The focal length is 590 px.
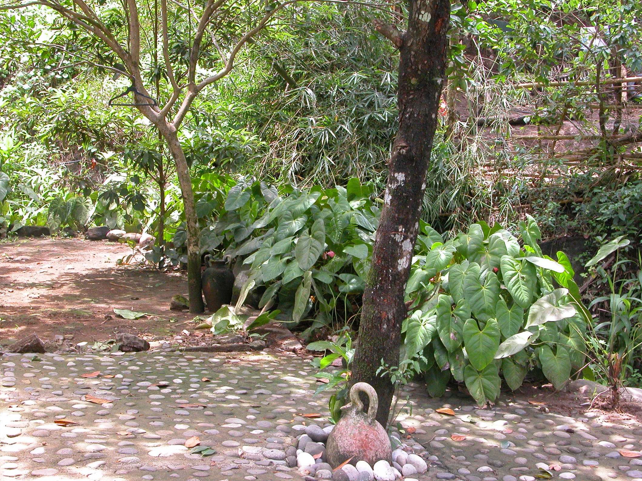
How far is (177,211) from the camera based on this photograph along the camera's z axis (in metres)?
8.76

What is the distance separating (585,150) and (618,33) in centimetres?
127

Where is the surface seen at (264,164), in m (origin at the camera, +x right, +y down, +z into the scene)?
(-0.70, -0.94, 7.38)

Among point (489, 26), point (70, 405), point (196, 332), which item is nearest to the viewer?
point (70, 405)

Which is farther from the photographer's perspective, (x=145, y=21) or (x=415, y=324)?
(x=145, y=21)

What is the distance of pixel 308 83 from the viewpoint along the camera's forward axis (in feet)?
24.9

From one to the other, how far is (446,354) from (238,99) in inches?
223

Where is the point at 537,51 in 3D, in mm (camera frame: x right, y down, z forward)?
(2714, -2382, 7491)

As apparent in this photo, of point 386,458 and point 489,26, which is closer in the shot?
point 386,458

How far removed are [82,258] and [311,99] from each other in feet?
13.3

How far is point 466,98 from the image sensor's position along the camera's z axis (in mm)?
7034

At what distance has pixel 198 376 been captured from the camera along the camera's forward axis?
12.4ft

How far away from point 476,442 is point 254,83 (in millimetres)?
6283

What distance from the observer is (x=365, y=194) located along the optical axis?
18.6 feet

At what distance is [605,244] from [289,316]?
251 cm

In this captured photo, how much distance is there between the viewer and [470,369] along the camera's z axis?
11.4 feet

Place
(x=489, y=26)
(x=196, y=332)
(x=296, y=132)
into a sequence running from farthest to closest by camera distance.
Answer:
(x=296, y=132)
(x=489, y=26)
(x=196, y=332)

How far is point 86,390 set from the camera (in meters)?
3.35

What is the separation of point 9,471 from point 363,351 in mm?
1492

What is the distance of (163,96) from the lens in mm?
7406

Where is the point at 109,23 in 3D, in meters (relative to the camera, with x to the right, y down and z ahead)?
(-2.37, -2.43, 6.62)

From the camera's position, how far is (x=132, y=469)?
2.35 m

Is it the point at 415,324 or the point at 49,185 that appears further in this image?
the point at 49,185
